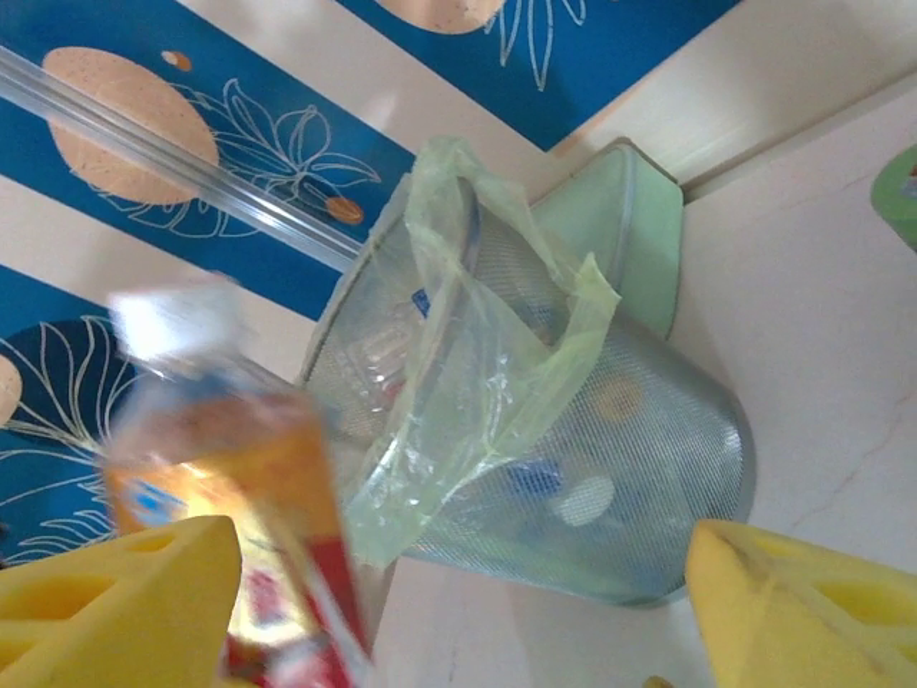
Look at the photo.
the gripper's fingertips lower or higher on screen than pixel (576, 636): higher
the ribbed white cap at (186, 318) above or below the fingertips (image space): above
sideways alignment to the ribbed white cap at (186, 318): 71 mm left
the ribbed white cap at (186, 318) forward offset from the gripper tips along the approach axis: 62 mm
